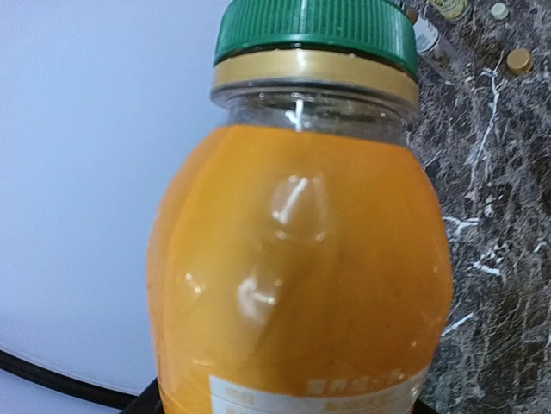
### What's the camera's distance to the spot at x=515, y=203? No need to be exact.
Around 256 millimeters.

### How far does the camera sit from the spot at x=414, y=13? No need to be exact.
Around 324 millimeters.

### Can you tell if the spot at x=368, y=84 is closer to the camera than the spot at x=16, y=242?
Yep.

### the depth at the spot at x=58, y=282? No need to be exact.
Around 461 millimeters.

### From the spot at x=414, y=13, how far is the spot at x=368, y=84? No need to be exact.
Around 416 millimeters.

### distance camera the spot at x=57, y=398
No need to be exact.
Around 399 millimeters.

